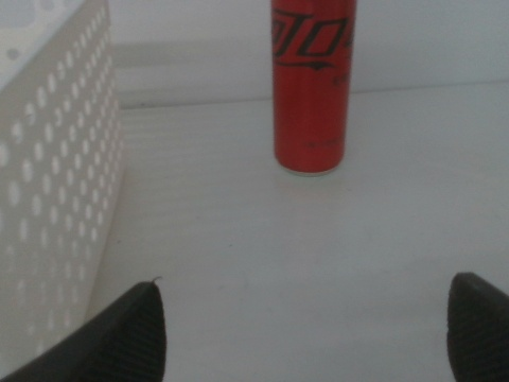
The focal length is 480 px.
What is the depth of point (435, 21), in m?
0.474
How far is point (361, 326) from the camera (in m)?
0.251
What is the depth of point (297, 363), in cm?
23.2
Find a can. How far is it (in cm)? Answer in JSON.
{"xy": [313, 86], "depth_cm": 31.6}
